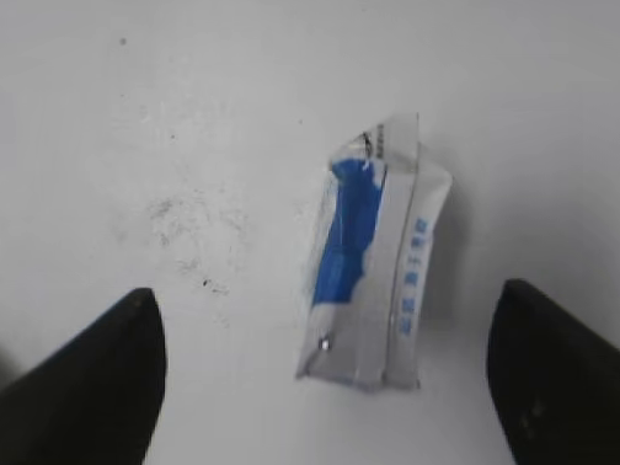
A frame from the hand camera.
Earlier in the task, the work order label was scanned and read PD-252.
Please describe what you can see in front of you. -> A small white and blue packet with blue lettering down one side lies on a pale surface. Dark specks and smudges mark the surface to its left. Dark, blurry gripper fingers show at the lower left and lower right edges.
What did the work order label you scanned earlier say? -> PD-252
How far does the camera sit from the spot located at <369, 260>, in inches? Return JSON. -> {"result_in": 6.5}
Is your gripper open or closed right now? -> It's open.
If you measured straight from the surface at <143, 185> to the spot located at <369, 260> with a ruler, what would you get, in inches? Return JSON. -> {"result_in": 4.9}
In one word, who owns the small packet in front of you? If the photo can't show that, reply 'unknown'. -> Unknown
Need depth of the surface at <43, 450> from the camera. (Unit: inches) Return JSON. -> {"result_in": 3.0}
Camera-to-surface at <509, 247> range, in inches? Return JSON. -> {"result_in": 9.7}
